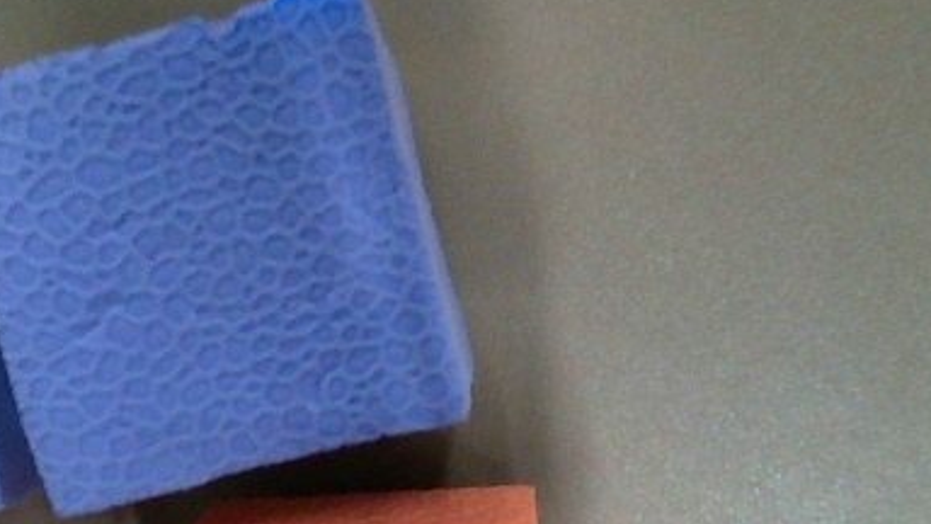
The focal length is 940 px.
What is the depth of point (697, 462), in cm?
17.9
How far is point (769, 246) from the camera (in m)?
0.174
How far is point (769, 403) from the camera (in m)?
0.177
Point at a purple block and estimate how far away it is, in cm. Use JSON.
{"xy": [195, 202], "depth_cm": 11.9}
